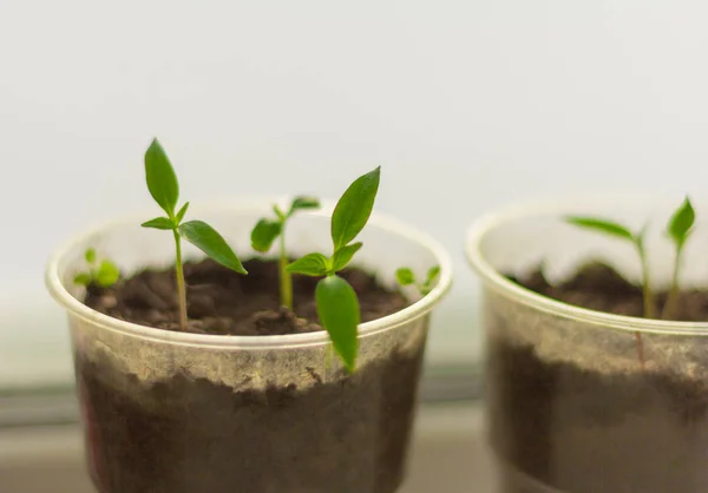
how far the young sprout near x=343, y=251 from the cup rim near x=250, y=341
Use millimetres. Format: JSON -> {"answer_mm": 29}
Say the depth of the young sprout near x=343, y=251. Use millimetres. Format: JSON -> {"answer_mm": 305}
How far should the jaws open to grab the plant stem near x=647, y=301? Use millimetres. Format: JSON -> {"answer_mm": 2}
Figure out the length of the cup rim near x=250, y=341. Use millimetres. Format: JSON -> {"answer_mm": 92}
